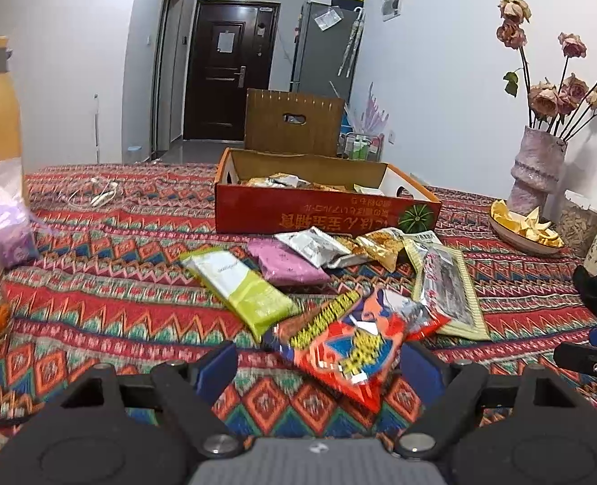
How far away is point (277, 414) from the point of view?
209 mm

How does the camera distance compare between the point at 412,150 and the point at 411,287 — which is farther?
the point at 412,150

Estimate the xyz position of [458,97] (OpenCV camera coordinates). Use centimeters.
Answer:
(67.6, -63.6, 123.9)

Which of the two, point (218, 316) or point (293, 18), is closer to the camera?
point (218, 316)

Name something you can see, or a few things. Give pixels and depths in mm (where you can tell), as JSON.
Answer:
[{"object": "grey fridge", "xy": [326, 48], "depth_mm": 2706}, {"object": "dark door", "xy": [228, 65], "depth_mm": 4166}, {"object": "red snack packet", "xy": [348, 341], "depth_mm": 249}, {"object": "clear window", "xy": [451, 291]}]

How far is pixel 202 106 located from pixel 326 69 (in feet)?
7.43

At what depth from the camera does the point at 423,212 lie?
0.47 metres

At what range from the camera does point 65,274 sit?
0.31 meters

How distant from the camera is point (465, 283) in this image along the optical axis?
37.7cm

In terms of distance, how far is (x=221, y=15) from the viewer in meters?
3.79

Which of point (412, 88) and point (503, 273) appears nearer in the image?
point (503, 273)

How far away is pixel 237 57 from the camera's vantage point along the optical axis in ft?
13.54

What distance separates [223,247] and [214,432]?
0.36 metres

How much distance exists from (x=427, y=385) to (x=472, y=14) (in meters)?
1.57

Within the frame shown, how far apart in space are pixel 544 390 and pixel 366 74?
284.8cm

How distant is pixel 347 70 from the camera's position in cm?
282.2

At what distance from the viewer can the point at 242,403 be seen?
0.21m

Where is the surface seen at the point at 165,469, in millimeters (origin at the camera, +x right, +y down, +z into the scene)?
(-24, 39, 46)
